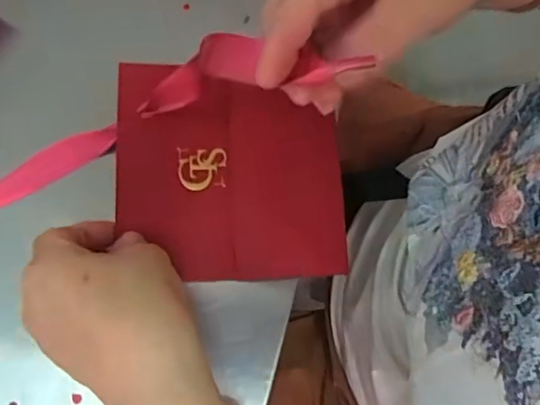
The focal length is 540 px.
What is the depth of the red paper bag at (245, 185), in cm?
33.7
